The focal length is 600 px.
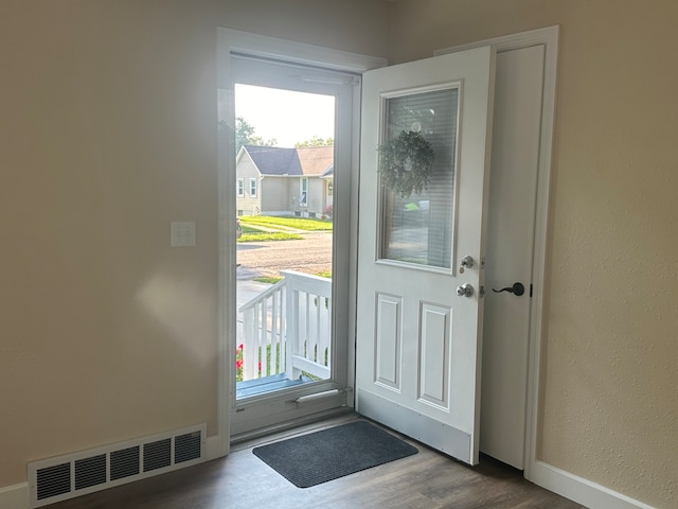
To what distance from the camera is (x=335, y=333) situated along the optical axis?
3.67m

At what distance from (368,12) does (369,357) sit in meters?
1.98

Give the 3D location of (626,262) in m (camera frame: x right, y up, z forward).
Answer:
(1.18, -0.03, 2.44)

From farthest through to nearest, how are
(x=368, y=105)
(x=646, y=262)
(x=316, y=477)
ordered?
(x=368, y=105), (x=316, y=477), (x=646, y=262)

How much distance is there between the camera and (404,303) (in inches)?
128

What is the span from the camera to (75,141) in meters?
2.49

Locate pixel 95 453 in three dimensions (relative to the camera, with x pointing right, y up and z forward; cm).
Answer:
(-108, -88, 265)

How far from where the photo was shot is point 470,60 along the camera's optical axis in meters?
2.82

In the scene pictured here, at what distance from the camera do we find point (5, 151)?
7.68 ft

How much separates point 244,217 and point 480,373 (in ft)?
4.77

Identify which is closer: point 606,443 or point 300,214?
point 606,443

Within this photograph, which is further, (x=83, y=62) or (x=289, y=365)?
(x=289, y=365)

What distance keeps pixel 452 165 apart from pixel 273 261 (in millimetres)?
1129

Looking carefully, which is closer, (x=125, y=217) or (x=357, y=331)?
(x=125, y=217)

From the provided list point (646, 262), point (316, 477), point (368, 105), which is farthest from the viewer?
point (368, 105)

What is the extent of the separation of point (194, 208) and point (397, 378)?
4.72ft

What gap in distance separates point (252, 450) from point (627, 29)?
2621 mm

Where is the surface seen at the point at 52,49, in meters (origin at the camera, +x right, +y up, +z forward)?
(-1.16, 0.83, 2.40)

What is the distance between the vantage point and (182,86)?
108 inches

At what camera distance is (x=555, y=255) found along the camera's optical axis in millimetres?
2689

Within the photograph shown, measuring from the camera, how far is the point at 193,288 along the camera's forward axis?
2883mm

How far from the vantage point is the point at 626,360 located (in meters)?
2.46

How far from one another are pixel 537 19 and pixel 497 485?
2.15 metres
